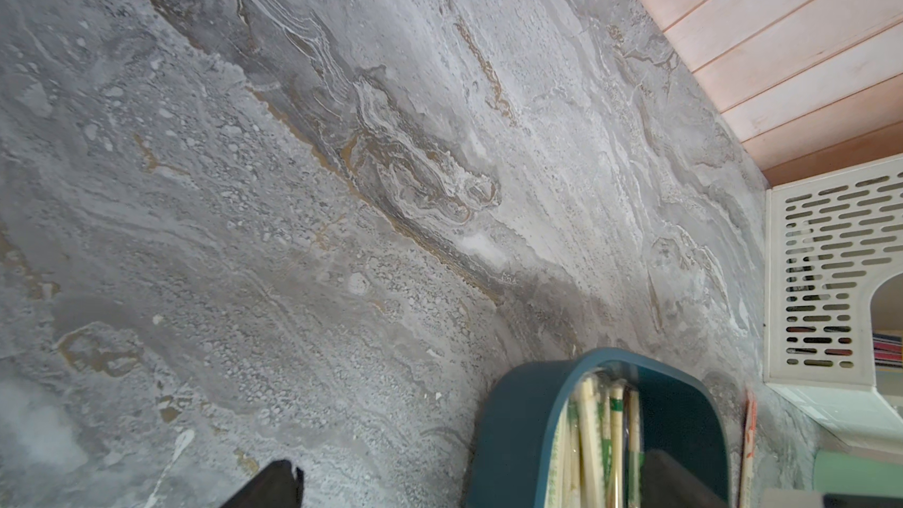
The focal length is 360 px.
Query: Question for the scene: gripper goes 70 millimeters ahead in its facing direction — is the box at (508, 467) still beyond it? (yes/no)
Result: no
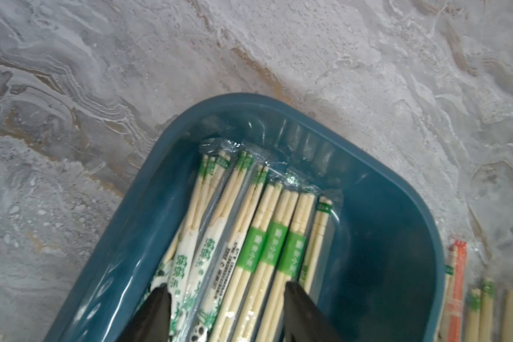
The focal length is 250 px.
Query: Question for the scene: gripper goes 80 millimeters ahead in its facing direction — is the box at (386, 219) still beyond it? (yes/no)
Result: no
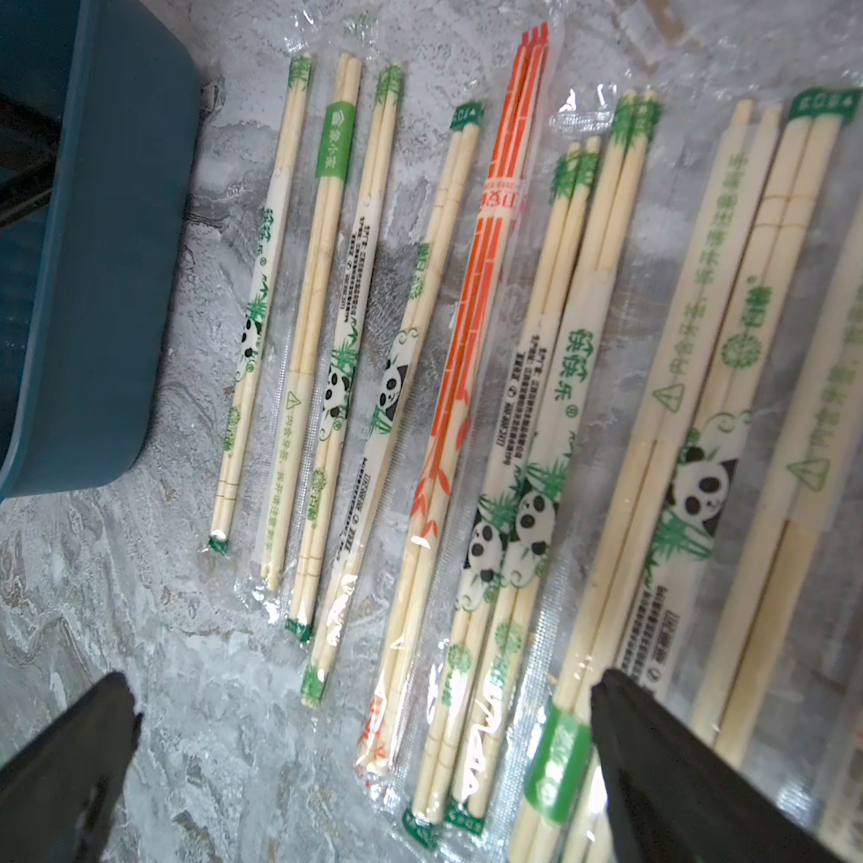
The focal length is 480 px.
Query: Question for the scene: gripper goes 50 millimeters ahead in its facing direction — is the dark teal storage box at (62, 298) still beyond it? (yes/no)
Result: yes
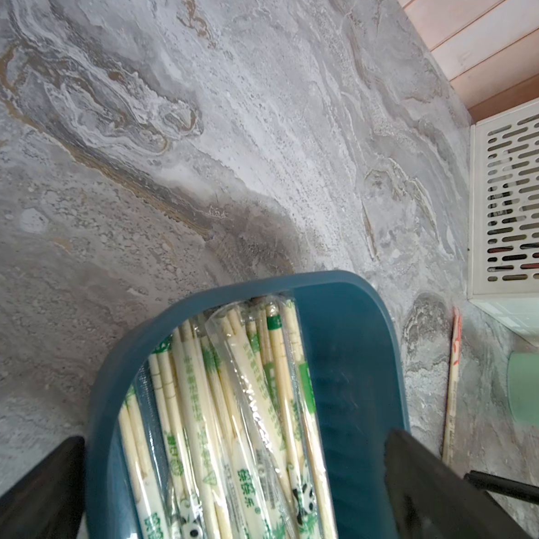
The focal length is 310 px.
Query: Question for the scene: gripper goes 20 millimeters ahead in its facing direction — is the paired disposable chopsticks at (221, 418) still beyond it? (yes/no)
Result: yes
